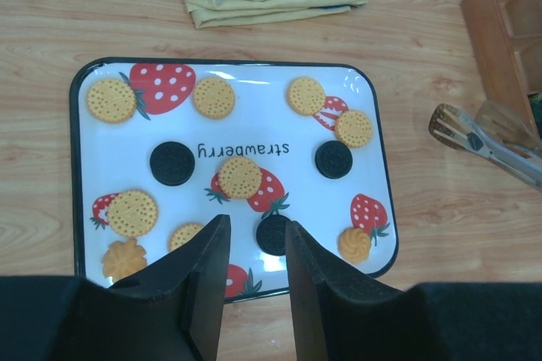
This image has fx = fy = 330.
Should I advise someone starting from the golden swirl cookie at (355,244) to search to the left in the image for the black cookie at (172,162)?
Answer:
yes
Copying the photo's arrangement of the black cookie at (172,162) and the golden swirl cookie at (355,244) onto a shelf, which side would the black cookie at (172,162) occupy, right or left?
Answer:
left
